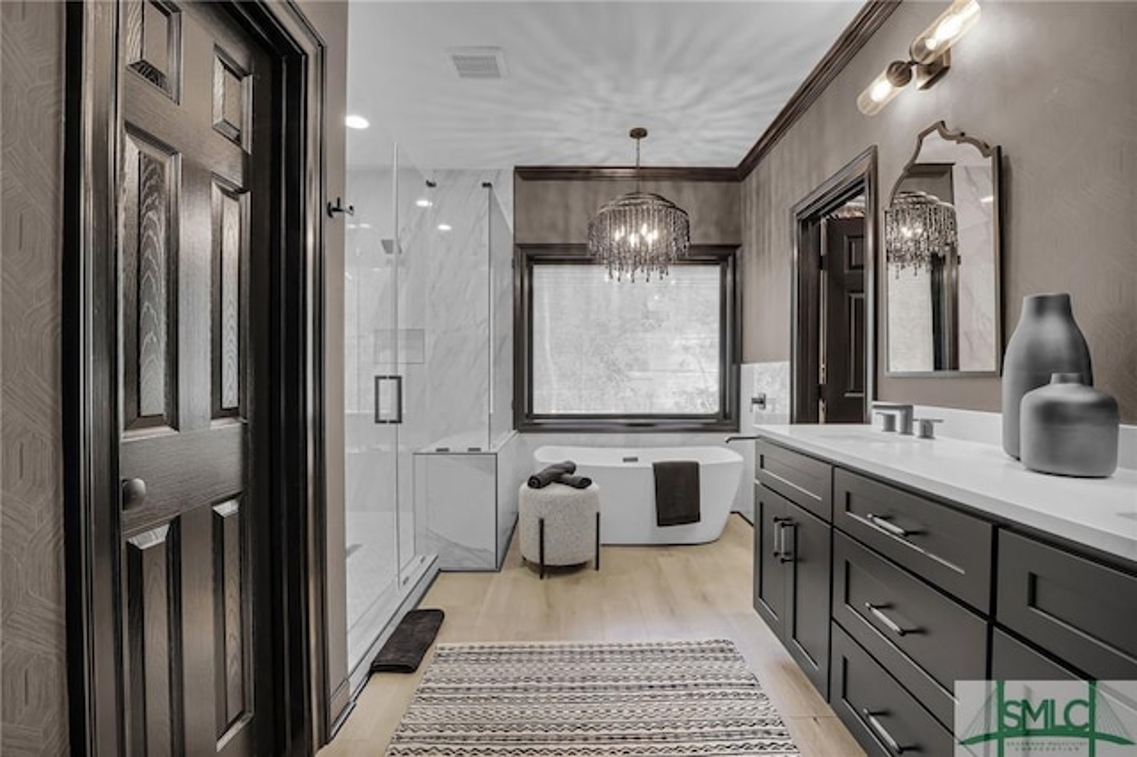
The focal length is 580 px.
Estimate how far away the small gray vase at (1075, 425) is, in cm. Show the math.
Opposite edges: (1069, 372), (1069, 477)
Physical span ≈ 22.8 cm
Span in the image = 477 − 372 = 105 px
Depth = focal length × physical span ÷ span in the image = 580 × 22.8 ÷ 105 = 125.9 cm
